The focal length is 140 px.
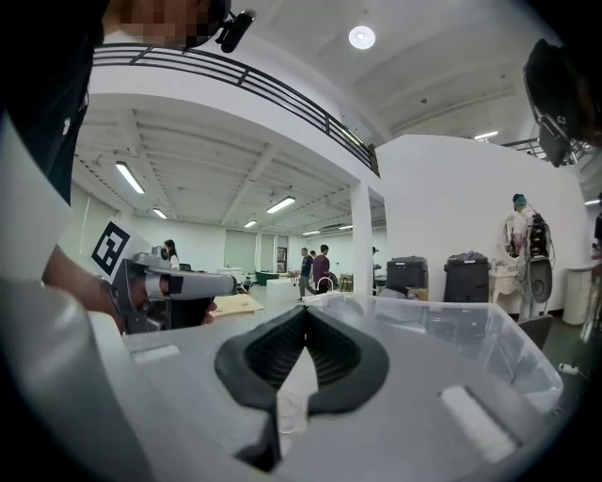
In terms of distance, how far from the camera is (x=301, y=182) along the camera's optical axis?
9.242 feet

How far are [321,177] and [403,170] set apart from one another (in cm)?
178.0

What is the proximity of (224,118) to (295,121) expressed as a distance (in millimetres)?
846

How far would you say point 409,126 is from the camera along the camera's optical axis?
155.29 inches

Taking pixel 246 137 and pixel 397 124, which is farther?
pixel 397 124

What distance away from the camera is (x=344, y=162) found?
200.3 centimetres

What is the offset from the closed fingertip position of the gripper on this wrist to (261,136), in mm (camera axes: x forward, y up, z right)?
(1229, 1163, -465)

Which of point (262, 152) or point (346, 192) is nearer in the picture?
point (262, 152)

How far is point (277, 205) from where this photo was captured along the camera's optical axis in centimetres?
321.4

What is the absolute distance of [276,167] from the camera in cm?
229.1

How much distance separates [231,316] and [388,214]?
10.606 ft

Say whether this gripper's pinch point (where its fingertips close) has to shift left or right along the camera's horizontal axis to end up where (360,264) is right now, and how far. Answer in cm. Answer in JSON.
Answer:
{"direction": "right", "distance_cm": 88.5}

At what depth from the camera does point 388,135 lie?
446.8 cm

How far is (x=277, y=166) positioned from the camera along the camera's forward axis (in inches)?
89.10

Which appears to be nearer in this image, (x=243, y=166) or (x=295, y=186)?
(x=243, y=166)

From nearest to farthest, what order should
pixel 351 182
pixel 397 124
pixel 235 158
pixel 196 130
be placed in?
1. pixel 196 130
2. pixel 235 158
3. pixel 351 182
4. pixel 397 124

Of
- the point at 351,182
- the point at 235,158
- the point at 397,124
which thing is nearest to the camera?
the point at 235,158

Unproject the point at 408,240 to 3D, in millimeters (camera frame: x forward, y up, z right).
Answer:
(2336, -67, 1956)

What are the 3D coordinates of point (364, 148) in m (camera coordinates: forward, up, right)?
(3.067, 2.219, 1.488)

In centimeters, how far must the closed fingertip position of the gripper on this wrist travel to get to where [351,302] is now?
59.5

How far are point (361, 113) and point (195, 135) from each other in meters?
4.372

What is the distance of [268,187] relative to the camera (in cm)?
300.4

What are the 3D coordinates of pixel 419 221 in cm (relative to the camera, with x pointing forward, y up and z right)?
(221.3, 28.3, 211.2)

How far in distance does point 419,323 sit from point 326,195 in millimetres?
3362

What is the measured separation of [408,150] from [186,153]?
4194mm

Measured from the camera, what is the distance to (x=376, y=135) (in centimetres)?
400.1

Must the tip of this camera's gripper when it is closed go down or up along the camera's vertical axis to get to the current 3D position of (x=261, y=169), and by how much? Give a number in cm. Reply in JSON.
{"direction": "up", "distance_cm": 109.8}
